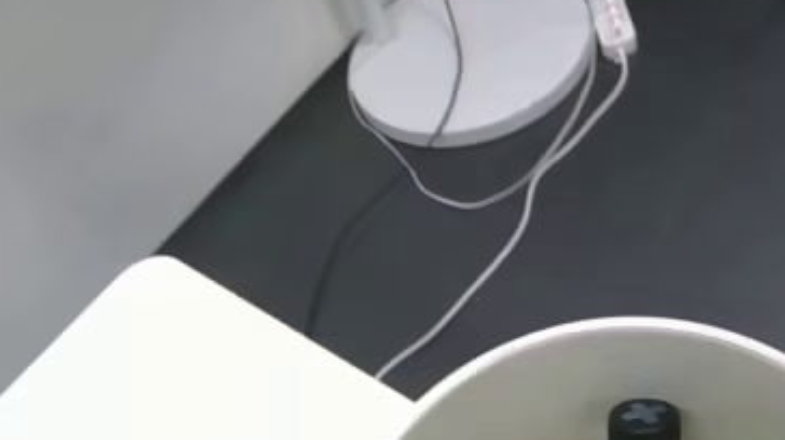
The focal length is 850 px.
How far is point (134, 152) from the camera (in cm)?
165.4
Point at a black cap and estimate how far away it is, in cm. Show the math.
Position in the image: (639, 438)
Edges: (609, 438), (680, 438)
Span in the image = 680 − 609 = 71 px
True span ≈ 2.8 cm
Depth = focal length × true span ÷ span in the image = 850 × 2.8 ÷ 71 = 33.5 cm
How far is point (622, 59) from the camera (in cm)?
178.7
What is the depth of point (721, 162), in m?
1.568
